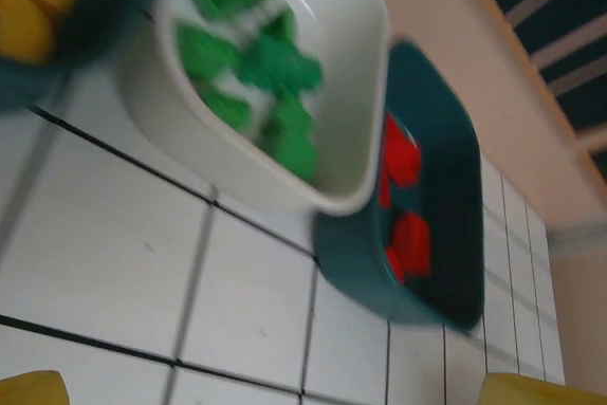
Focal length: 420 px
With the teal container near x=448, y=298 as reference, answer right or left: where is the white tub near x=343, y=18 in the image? left
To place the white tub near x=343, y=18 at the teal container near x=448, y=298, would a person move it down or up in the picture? down
